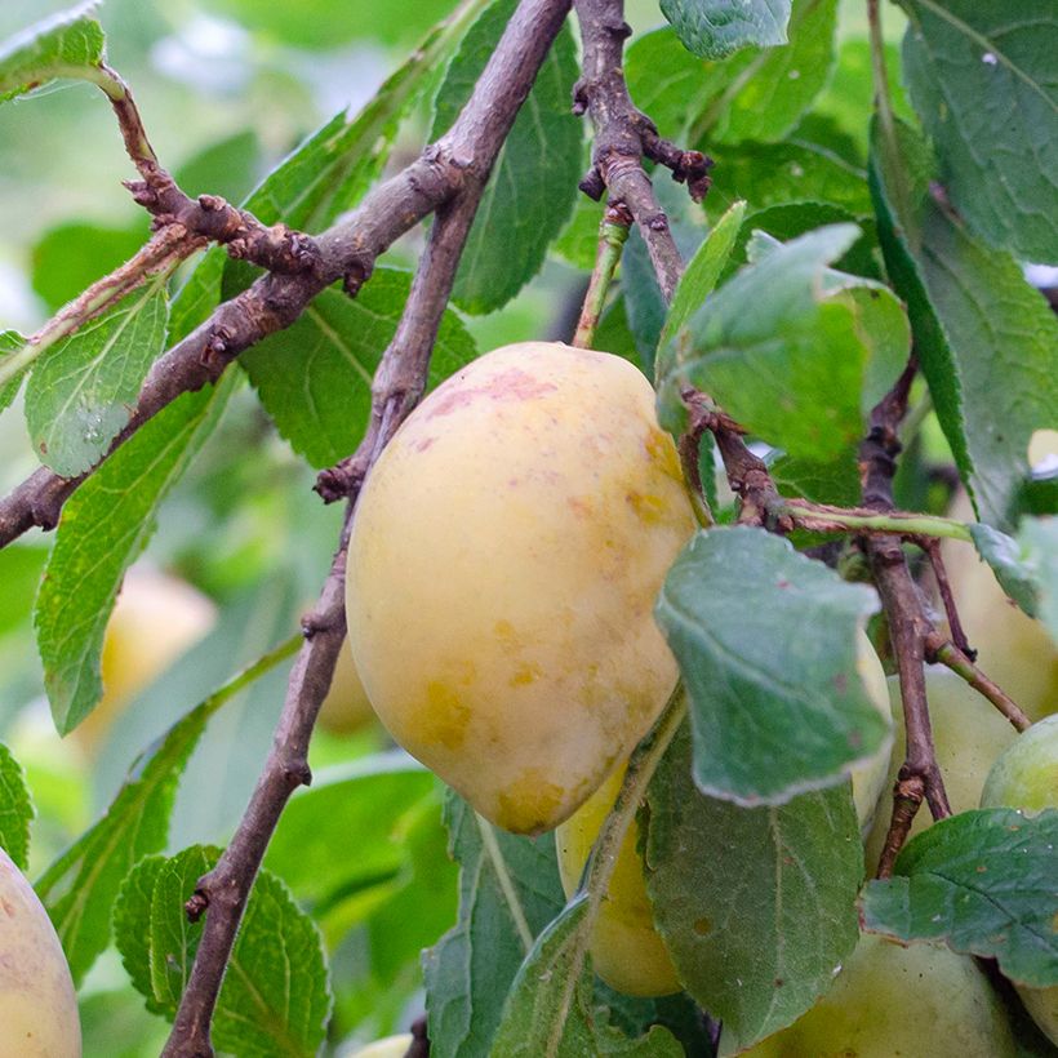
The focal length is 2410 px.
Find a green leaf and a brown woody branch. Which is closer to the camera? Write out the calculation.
Green leaf: at (111, 547), depth ≈ 29.2 cm
Brown woody branch: at (902, 619), depth ≈ 26.0 cm
Depths: 26.0 < 29.2
Closer: brown woody branch
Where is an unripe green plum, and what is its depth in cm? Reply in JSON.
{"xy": [520, 578], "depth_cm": 21.3}
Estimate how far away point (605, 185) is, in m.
0.253
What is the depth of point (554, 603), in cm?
21.3
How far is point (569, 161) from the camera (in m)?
0.324
